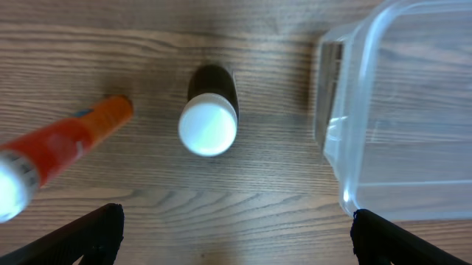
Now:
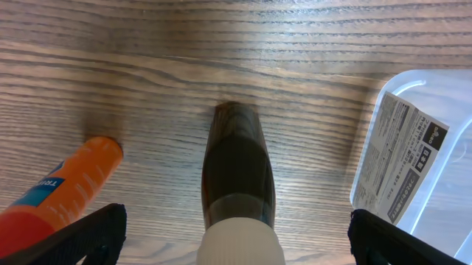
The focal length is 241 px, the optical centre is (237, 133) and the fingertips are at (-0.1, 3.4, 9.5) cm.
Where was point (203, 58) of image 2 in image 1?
[189, 29]
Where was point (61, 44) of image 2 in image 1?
[89, 25]
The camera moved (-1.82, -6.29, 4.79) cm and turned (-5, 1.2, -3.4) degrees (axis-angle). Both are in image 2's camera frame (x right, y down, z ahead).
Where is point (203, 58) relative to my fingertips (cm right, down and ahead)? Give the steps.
In image 1: (189, 29)
Lens distortion: small
Corrected for the turn = (189, 29) rotated by (5, -1.2, 3.4) degrees = (189, -1)
Disparity in y = -1 - 58 = -59 px
Pixels from centre = -1 - 133 = -134 px
Depth = (focal length · move down - pixels from centre · move ahead) / disparity = (241 · (-6.29) - (-134) · 4.79) / (-59) = (-1515.89 - (-641.86)) / (-59) = -874.03 / (-59) = 14.8 cm
Right of the camera = (x - centre x) · depth / focal length = (203 - 237) · 14.8 / 241 = -2.1 cm
Down from the camera = (y - centre y) · depth / focal length = (58 - 133) · 14.8 / 241 = -4.6 cm
From the fingertips = (right, down, depth) - fingertips = (-2.1, -4.6, 14.8) - (-0.1, 3.4, 9.5) = (-2.0, -8.0, 5.3) cm
Between the fingers? no
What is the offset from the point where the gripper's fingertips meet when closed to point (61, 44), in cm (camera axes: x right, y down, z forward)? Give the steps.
In image 1: (89, 25)
Lens distortion: small
Corrected for the turn = (89, 25) rotated by (5, -1.2, 3.4) degrees = (83, -12)
Disparity in y = -12 - 44 = -56 px
Pixels from centre = -12 - 133 = -145 px
Depth = (focal length · move down - pixels from centre · move ahead) / disparity = (241 · (-6.29) - (-145) · 4.79) / (-56) = (-1515.89 - (-694.55)) / (-56) = -821.34 / (-56) = 14.7 cm
Right of the camera ≈ -10.9 cm
Down from the camera ≈ -5.5 cm
From the fingertips = (right, down, depth) - fingertips = (-10.9, -5.5, 14.7) - (-0.1, 3.4, 9.5) = (-10.8, -8.9, 5.2) cm
Between the fingers? no
